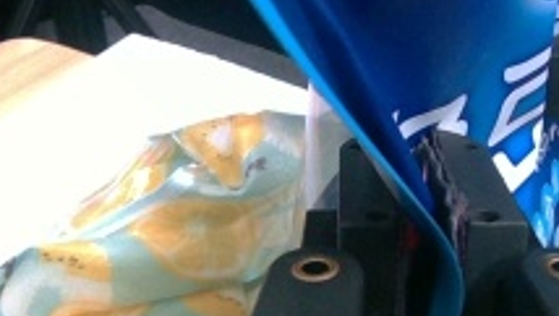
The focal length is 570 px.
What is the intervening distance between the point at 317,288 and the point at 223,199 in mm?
165

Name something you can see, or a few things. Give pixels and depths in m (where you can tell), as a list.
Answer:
- lemon-print bag [126,252]: 0.214 m
- blue snack bag [429,16]

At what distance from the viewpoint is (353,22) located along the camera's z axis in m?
0.081

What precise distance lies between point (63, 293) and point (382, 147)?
152 mm

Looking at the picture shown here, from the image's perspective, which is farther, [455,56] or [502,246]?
[455,56]

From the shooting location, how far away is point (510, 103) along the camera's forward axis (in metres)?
0.121

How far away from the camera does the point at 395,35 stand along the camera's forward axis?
0.283ft

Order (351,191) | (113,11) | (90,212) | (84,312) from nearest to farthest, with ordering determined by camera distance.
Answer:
(351,191)
(84,312)
(90,212)
(113,11)

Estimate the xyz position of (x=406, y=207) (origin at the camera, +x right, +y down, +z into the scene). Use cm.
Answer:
(1.9, 0.8, 8.4)

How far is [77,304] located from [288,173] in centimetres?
9.6

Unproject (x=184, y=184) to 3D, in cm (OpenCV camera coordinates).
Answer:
(-3.6, 1.0, 22.6)

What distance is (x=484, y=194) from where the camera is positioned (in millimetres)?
83

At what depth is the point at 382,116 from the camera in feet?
0.276

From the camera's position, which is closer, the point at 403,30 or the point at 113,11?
the point at 403,30

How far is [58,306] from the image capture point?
197 mm

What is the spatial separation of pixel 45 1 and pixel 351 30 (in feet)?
4.422

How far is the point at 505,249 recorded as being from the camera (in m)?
0.075

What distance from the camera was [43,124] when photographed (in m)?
0.337
